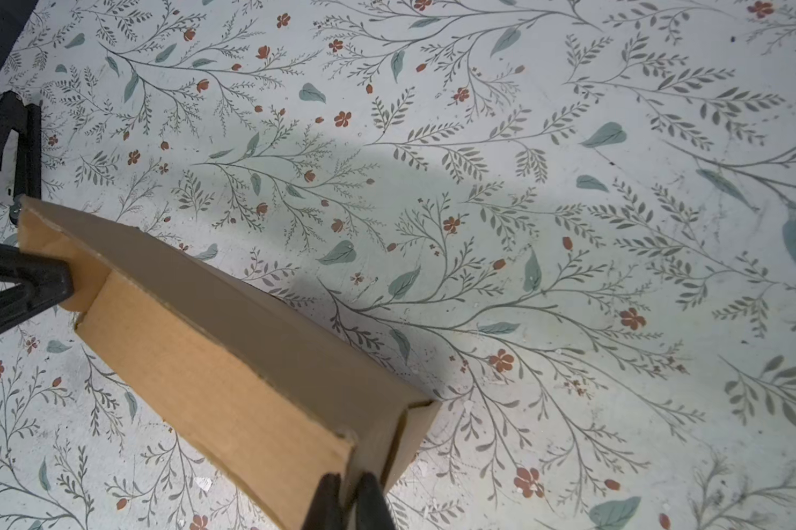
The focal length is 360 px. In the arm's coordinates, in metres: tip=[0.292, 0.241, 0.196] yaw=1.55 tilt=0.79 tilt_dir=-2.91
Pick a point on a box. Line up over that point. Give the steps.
Box: at (151, 323)
Going straight down, the gripper lands at: (406, 433)
Gap right in the image ≈ -0.092 m
Gap up in the image ≈ 0.052 m
Image right, in the arm's axes = (cos(yaw), sin(yaw)) = (cos(1.55), sin(1.55)) = (0.021, 1.000)
Image up, in the arm's axes = (-sin(yaw), cos(yaw)) = (-1.000, 0.021)
Move = gap right × image right + gap up × image up = -0.092 × (0.021, 1.000) + 0.052 × (-1.000, 0.021) = (-0.054, -0.091) m
Goal = tip + move = (0.292, 0.241) + (-0.054, -0.091) = (0.238, 0.150) m
Distance to move = √((-0.054)² + (-0.091)²) = 0.106 m
Lined up already (within 0.02 m)? 0.106 ≥ 0.02, so no
